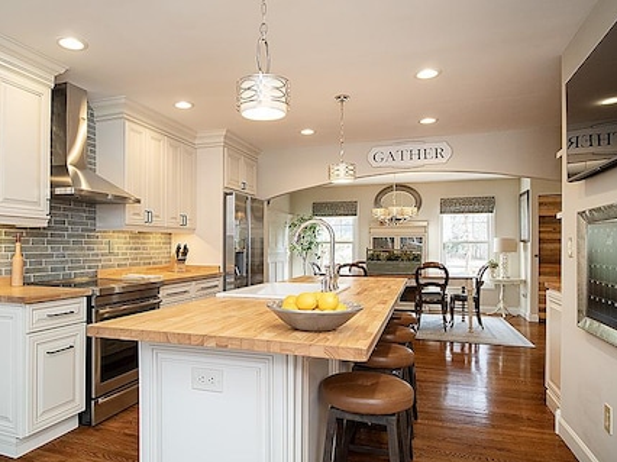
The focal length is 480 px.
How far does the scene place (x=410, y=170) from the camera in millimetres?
5777

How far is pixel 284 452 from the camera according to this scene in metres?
1.71

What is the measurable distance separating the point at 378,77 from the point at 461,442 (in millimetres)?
2568

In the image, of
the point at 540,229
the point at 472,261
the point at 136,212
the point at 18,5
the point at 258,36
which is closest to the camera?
the point at 18,5

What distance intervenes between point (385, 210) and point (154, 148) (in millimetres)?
4131

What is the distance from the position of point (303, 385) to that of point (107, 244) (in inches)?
125

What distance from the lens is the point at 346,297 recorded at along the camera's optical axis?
288cm

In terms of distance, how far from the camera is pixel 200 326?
170cm

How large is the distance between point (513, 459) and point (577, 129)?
188cm

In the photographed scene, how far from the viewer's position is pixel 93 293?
10.1ft

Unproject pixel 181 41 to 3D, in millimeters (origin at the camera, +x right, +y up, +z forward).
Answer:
(-796, 1189, 2883)

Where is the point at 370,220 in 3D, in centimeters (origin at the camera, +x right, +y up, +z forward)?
(124, 22, 1012)

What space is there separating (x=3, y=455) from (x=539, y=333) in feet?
21.4

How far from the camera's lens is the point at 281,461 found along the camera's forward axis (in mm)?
1712

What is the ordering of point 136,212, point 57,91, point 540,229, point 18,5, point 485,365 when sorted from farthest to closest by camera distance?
point 540,229, point 485,365, point 136,212, point 57,91, point 18,5

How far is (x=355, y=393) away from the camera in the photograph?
6.22 ft

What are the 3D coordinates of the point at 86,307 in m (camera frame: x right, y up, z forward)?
(-1.49, -0.51, 3.06)

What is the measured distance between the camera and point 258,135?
548cm

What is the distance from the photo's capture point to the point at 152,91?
3.86m

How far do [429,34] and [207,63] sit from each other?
1.46 meters

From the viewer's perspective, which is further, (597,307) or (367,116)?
(367,116)

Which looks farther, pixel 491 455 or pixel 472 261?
pixel 472 261

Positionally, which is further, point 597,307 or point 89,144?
point 89,144
